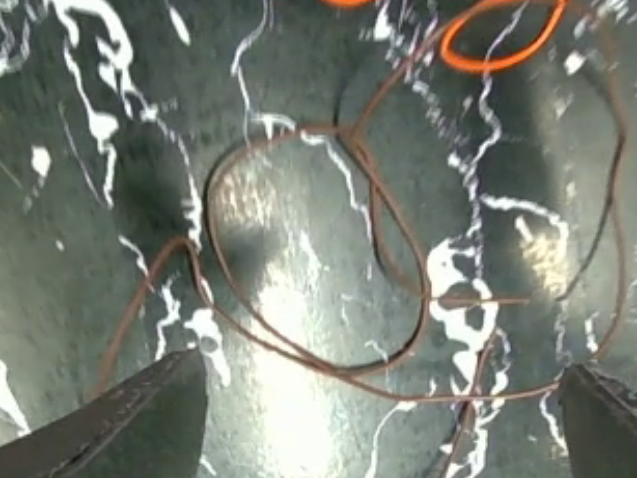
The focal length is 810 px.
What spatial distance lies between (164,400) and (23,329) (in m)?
0.151

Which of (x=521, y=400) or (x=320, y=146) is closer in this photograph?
(x=320, y=146)

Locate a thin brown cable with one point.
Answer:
(422, 397)

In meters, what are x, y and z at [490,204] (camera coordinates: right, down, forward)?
(0.064, -0.012, 0.295)

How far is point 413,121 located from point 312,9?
5.1 centimetres

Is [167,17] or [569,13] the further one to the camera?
[569,13]

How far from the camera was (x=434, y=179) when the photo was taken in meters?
0.288

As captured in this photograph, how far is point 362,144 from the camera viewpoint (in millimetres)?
280

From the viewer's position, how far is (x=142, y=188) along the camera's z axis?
264mm

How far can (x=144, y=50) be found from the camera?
0.853ft

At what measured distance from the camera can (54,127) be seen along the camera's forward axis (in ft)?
0.838

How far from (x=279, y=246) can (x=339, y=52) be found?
6.8cm

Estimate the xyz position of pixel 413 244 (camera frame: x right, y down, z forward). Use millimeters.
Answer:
(34, 2, 288)

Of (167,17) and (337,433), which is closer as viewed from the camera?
(167,17)

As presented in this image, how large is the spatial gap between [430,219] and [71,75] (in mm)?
127

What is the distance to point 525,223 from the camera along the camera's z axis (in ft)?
0.982

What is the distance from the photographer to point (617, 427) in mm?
111

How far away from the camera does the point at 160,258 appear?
0.874ft
